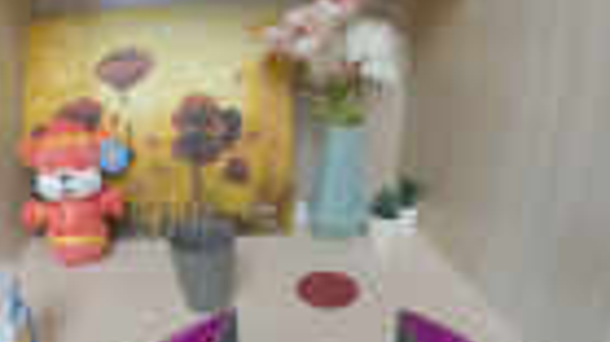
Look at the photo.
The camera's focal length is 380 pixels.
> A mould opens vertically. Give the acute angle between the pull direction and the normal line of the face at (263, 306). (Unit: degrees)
0°
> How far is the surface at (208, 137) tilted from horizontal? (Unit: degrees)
77°
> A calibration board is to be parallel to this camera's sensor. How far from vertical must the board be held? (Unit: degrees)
20°
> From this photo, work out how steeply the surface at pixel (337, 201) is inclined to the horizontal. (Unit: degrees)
88°
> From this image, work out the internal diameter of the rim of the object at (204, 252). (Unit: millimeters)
84 mm
